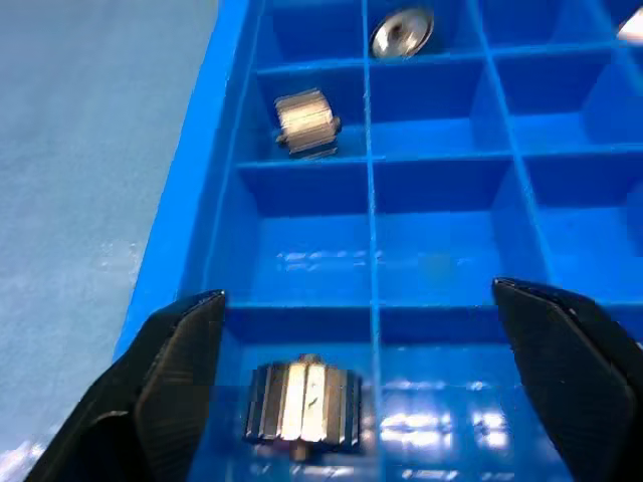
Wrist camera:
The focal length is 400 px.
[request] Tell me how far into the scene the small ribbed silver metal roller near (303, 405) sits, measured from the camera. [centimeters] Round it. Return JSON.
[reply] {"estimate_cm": 12}
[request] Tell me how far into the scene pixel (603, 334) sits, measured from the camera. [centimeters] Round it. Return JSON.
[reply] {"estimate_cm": 7}
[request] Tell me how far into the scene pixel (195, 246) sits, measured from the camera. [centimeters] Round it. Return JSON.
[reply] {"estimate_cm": 12}
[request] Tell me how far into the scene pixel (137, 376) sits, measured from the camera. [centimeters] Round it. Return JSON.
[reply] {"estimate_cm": 6}
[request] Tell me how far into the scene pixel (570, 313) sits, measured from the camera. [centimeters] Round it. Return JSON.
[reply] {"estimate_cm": 7}
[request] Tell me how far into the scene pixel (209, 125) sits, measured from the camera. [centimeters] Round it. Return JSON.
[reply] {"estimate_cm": 14}
